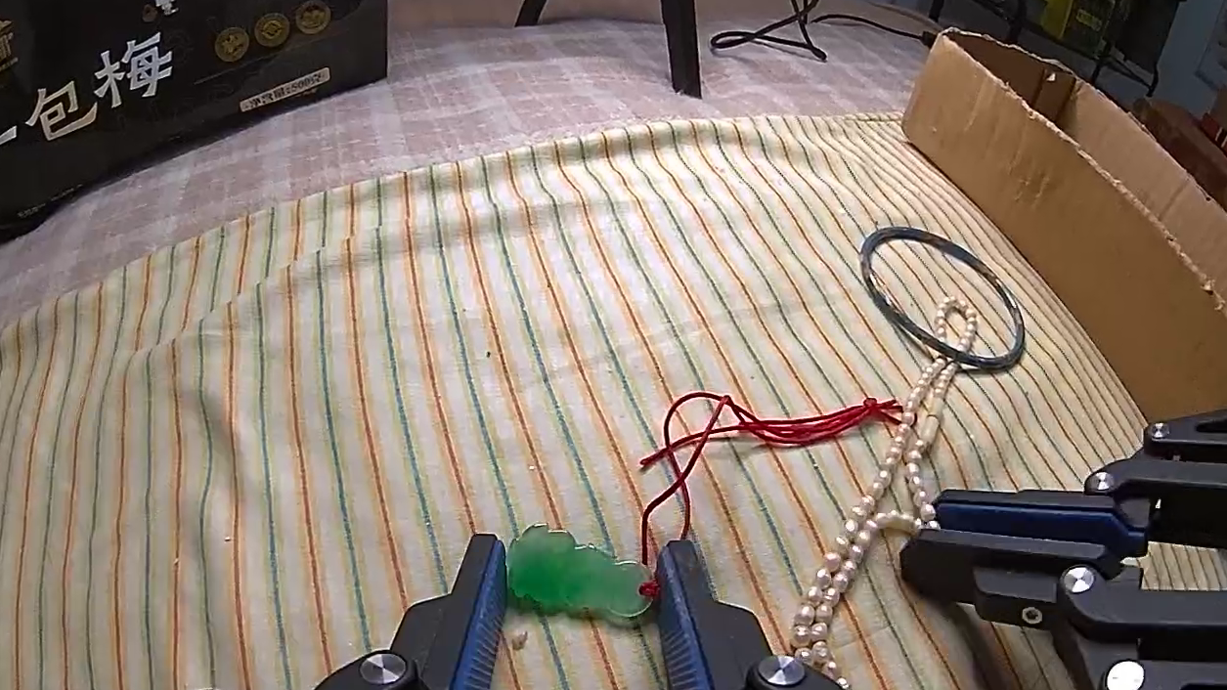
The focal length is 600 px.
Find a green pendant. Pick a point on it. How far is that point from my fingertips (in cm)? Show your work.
Where the fingertips would meet: pixel (574, 560), depth ≈ 13.1 cm
Green pendant: pixel (553, 573), depth ≈ 12.1 cm
Forward = object depth - fingertip depth = 12.1 - 13.1 = -1.0 cm
Right of the fingertips ≈ -0.4 cm
Down from the fingertips ≈ 0.0 cm
Total distance = sqrt(forward^2 + right^2 + down^2) = sqrt((-1.0)^2 + (-0.4)^2 + 0.0^2) = 1.1 cm
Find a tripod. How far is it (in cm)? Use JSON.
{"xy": [683, 17], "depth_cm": 25.8}
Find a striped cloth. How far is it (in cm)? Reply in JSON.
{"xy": [211, 467], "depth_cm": 12.9}
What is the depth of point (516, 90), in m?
0.253
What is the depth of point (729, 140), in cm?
22.1
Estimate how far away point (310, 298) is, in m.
0.162
